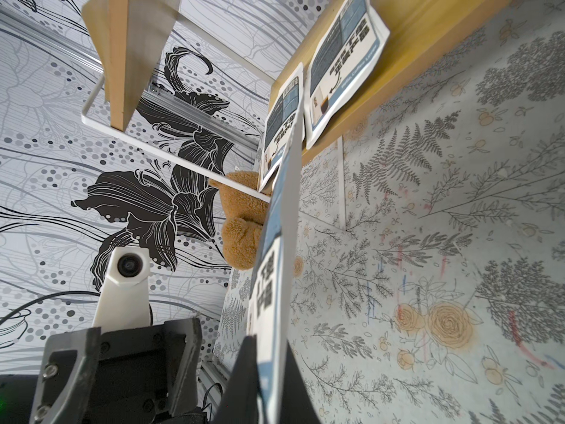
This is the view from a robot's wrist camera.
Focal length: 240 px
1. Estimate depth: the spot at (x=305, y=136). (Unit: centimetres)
23.8 centimetres
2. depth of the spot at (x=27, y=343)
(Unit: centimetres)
51.5 centimetres
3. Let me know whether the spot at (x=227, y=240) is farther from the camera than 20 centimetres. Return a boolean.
True
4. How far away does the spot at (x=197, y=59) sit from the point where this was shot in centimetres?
65.5 centimetres
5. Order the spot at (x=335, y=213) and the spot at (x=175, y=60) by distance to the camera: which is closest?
The spot at (x=335, y=213)
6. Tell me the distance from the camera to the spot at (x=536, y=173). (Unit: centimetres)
22.6 centimetres
